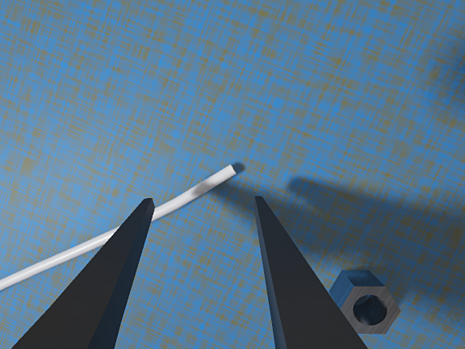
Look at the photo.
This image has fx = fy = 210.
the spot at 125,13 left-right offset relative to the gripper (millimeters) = 46 to the left
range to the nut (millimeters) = 114
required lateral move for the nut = right
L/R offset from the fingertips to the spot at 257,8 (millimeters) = 29 to the right
